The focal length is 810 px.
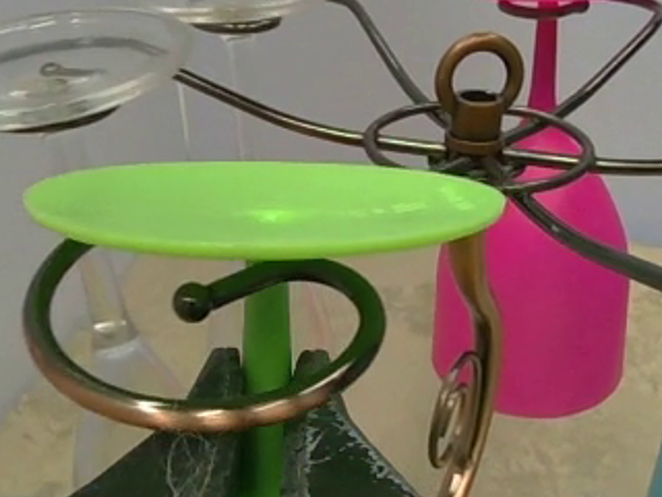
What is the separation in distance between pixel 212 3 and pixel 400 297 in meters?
0.490

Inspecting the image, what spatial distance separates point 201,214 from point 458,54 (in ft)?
0.325

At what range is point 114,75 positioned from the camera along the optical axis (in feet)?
0.636

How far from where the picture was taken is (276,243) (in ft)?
0.329

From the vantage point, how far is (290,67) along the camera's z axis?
2.743ft

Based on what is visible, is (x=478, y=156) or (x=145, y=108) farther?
(x=145, y=108)

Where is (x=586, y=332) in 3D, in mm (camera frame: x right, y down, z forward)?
(100, 33, 318)

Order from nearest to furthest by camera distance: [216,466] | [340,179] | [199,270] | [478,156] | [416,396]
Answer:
[216,466]
[340,179]
[478,156]
[416,396]
[199,270]

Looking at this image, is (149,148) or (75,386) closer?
(75,386)

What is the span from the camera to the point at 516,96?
198 millimetres

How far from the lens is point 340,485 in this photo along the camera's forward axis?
8.5 centimetres

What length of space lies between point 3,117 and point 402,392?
0.478 meters

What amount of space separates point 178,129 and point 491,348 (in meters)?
0.675

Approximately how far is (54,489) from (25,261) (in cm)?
18.5

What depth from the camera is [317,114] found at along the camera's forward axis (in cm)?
85.3

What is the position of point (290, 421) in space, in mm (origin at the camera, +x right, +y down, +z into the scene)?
(-5, 23, 106)

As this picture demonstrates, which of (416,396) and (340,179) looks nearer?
(340,179)

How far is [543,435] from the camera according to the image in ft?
1.862

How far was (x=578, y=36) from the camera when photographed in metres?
0.751

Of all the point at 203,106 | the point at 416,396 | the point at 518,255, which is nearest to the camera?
the point at 518,255

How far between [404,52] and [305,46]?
10.3cm

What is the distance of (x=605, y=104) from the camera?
77.5cm

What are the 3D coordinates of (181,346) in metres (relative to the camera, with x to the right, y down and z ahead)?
(-0.125, 0.082, 0.671)
